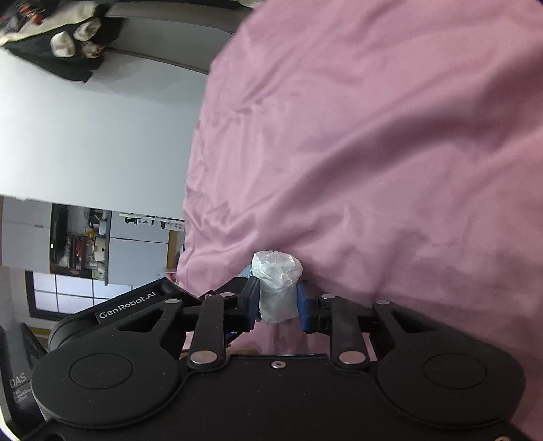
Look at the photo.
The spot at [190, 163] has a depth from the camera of 48.4 cm.
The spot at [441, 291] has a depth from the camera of 8.8 cm.
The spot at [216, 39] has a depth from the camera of 97.1 cm.
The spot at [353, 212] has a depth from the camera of 13.4 cm.
